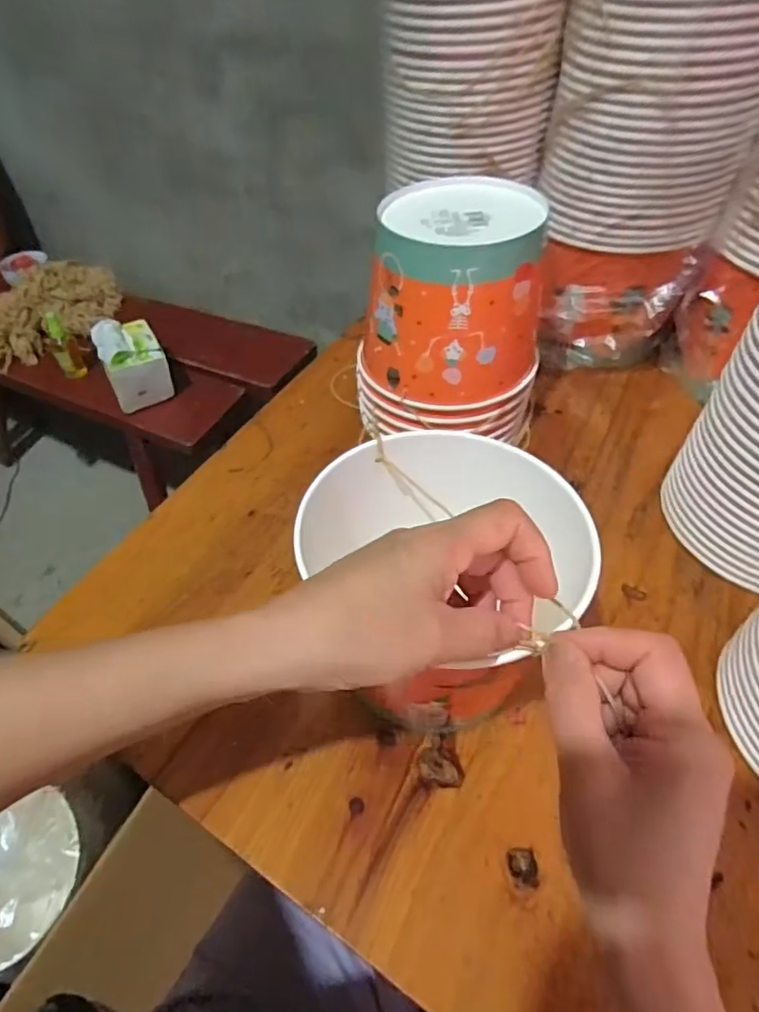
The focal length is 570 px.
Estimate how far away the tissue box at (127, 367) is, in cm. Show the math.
Edges: (111, 319), (150, 407)
True span ≈ 16.5 cm
Span in the image = √((150 - 111)² + (407 - 319)²) = 96 px
Distance from the camera = focal length × true span / span in the image = 570 × 16.5 / 96 = 98.0 cm
